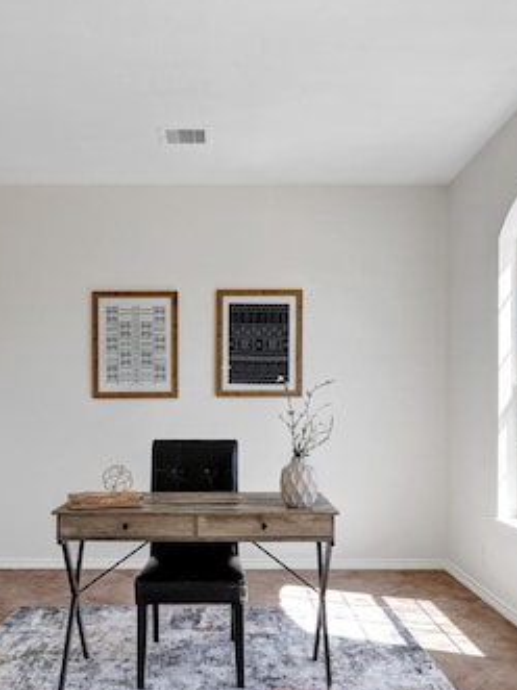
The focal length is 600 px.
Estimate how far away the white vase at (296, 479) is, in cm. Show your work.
Endpoints: (297, 456), (297, 508)
True span ≈ 21.7 cm
Span in pixels = 508 − 456 = 52 px
Depth = focal length × true span / span in pixels = 600 × 21.7 / 52 = 250.4 cm
